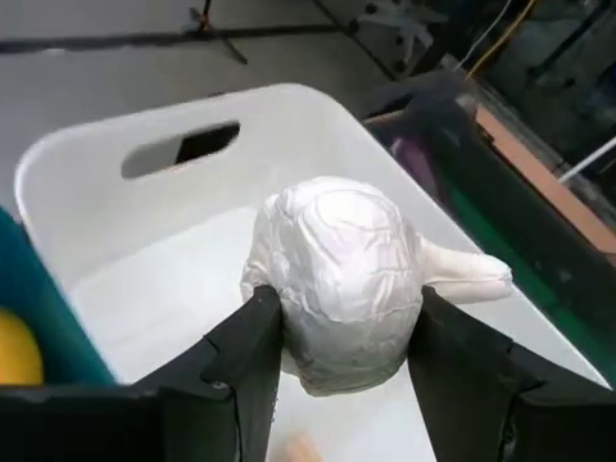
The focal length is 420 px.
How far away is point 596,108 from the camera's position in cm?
261.8

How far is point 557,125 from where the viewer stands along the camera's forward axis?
8.947 feet

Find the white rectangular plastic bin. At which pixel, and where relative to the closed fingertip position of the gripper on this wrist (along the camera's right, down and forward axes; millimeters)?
(123, 220), offset (-81, -25, 55)

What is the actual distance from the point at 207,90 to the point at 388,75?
112.1 cm

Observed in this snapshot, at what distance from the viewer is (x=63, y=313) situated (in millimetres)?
107

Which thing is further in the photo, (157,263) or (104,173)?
(157,263)

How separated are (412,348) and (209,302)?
0.12 m

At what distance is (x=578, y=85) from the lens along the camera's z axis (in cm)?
267.5

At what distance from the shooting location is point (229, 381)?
6.2 cm

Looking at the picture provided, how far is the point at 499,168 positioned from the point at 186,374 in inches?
12.25

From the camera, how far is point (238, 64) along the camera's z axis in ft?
5.77

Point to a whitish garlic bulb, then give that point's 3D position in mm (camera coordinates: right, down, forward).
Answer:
(338, 298), at (6, 14, 87)

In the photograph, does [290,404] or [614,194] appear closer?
[290,404]

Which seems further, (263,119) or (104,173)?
(263,119)

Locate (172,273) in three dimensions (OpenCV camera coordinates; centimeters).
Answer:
(-6.4, 2.0, 19.4)

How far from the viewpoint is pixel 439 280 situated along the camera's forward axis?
0.372 ft

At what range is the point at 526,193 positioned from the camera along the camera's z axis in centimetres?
30.7

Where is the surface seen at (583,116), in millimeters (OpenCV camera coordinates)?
(1735, -725, 2666)

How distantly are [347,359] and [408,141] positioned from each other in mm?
210
